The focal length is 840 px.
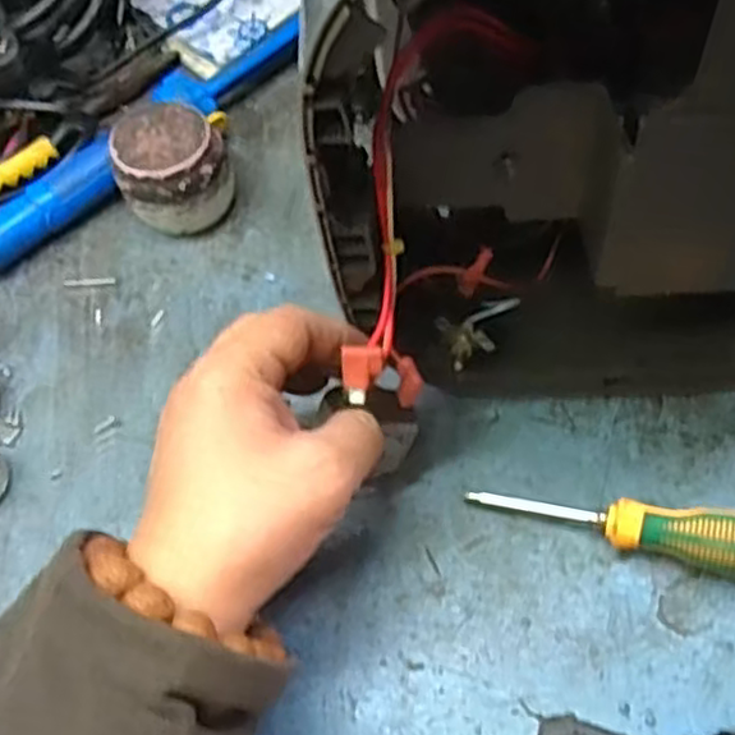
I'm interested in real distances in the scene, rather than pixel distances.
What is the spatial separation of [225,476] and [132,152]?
0.834ft

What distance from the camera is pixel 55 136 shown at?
570mm

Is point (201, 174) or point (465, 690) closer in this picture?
point (465, 690)

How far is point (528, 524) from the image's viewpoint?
40.1cm

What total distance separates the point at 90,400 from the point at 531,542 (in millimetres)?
253

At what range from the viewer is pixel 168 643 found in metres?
0.278

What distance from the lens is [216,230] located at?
0.535 meters

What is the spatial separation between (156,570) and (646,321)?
10.08 inches

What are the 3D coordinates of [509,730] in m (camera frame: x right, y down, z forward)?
(0.062, 0.159, 0.349)

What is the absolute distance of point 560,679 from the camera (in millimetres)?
359

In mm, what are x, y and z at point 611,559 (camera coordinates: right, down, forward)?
(117, 91, 385)

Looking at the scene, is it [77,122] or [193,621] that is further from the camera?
[77,122]

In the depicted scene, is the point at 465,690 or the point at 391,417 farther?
the point at 391,417

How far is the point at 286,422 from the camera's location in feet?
1.099

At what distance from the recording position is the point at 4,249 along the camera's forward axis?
52.9cm

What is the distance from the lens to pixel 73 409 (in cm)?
47.9

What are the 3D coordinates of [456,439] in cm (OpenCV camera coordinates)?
(4.7, 3.8, 43.3)

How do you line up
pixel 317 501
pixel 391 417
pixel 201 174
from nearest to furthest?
pixel 317 501 → pixel 391 417 → pixel 201 174

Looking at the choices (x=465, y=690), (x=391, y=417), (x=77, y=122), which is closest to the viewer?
(x=465, y=690)

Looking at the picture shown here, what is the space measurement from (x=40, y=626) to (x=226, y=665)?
0.215 feet

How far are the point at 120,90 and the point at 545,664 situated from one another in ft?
1.477

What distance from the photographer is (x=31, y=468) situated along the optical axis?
46.0 cm

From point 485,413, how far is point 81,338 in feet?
0.775
